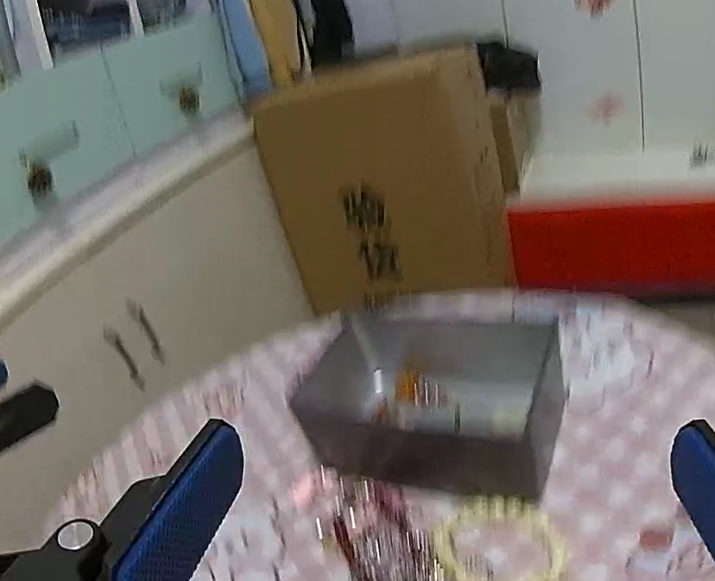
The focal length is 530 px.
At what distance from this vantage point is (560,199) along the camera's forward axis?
1315 mm

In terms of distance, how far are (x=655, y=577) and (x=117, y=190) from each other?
1.025 meters

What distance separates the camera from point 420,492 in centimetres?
29.7

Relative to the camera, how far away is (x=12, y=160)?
0.737 meters

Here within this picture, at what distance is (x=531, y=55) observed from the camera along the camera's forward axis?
1.292 metres

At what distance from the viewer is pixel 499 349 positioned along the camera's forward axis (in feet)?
1.070

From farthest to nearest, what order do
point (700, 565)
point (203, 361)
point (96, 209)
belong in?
1. point (203, 361)
2. point (96, 209)
3. point (700, 565)

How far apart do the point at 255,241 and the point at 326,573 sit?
952mm

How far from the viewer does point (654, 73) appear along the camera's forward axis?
4.255 ft

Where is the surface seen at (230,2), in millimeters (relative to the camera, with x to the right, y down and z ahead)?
(-328, -670, 1113)

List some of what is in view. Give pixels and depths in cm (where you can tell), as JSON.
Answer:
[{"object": "grey metal box", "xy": [439, 404], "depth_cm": 35.3}, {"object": "pale bead bracelet", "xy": [500, 546]}]

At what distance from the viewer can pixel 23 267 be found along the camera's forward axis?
78.1 cm

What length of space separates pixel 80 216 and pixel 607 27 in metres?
1.423

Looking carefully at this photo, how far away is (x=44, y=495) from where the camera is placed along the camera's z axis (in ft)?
2.222

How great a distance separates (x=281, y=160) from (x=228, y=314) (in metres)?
0.344

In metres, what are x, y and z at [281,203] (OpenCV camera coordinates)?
(-0.173, -0.194, 1.191)

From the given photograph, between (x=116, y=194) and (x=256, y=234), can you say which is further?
(x=256, y=234)
